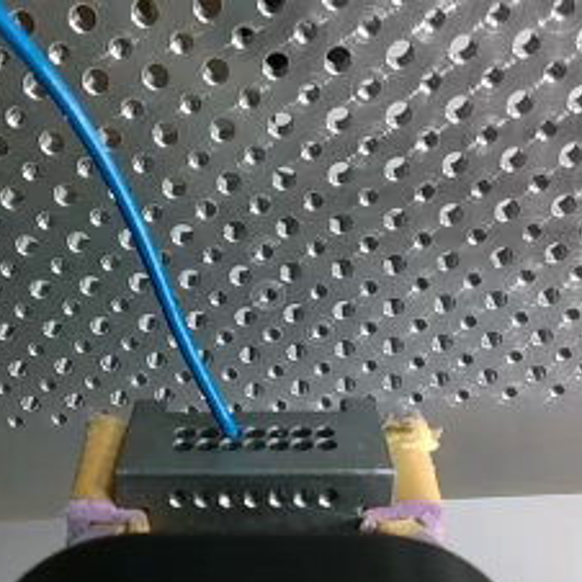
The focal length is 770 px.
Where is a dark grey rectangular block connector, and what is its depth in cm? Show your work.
Pixel: (292, 477)
Opposite edges: (119, 464), (390, 464)
Apparent size = 390 - 119 = 271 px
Physical size ~ 3.8 cm
Depth = focal length * physical size / apparent size = 770 * 3.8 / 271 = 10.8 cm
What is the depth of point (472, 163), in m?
0.271
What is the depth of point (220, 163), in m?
0.273
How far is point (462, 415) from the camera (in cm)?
34.3
